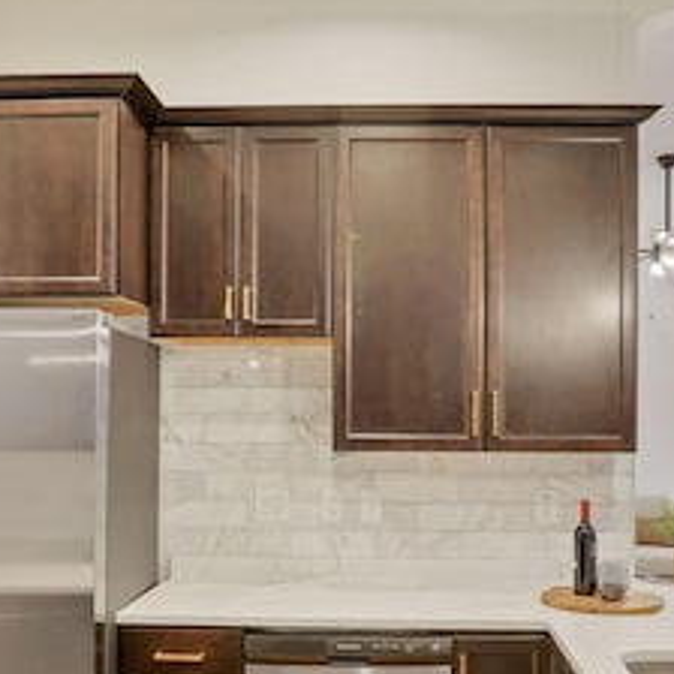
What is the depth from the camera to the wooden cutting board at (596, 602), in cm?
296.9
